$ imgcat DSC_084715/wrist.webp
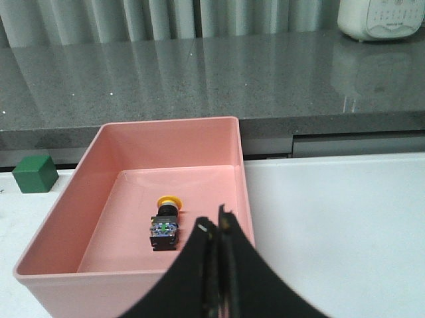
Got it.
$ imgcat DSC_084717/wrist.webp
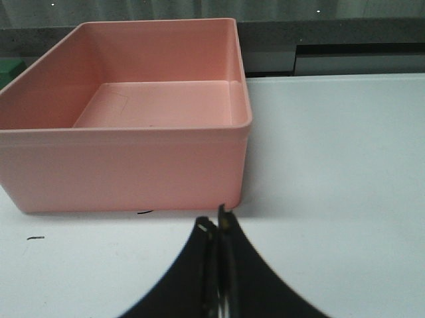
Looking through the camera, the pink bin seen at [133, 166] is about 11.1 inches away.
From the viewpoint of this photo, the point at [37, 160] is 11.0 inches away.
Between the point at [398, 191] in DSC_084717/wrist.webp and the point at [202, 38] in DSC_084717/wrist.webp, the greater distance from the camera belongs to the point at [202, 38] in DSC_084717/wrist.webp.
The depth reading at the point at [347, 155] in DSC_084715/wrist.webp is 25.0 inches.
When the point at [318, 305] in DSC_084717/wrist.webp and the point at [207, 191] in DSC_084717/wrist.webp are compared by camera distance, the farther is the point at [207, 191] in DSC_084717/wrist.webp.
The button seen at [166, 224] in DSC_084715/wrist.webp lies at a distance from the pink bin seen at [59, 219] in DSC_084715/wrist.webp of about 5.4 inches.
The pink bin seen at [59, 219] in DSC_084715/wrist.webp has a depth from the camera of 16.1 inches.
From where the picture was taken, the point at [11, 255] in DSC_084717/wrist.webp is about 11.3 inches away.
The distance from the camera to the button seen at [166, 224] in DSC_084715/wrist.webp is 18.1 inches.
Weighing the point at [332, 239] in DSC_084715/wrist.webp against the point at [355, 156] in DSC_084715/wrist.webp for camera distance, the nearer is the point at [332, 239] in DSC_084715/wrist.webp.
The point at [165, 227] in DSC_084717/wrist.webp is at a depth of 12.1 inches.
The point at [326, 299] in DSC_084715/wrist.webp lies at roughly 15.2 inches from the camera.
